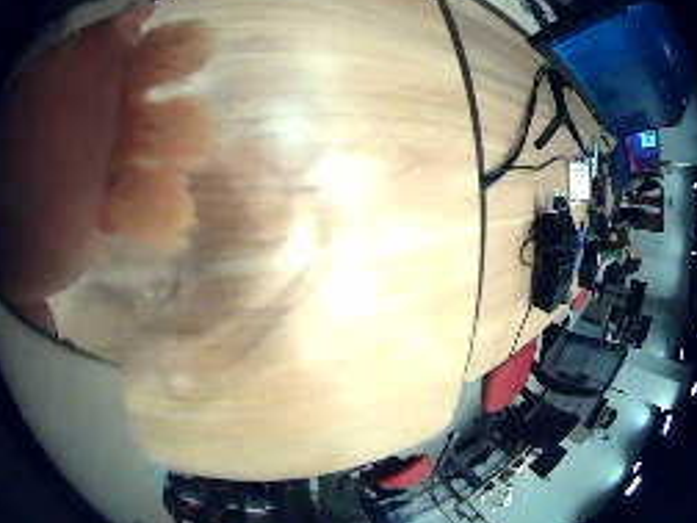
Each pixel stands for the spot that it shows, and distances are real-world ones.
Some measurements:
Say how far pixel (311,164) is from pixel (239,228).
2.6 in
Tell me the distance from the viewpoint to pixel (236,311).
5.7 in
Estimate depth: pixel (217,175).
4.6 in
Seen from the camera, which is farther off, pixel (311,164) or pixel (366,267)?
Pixel (366,267)
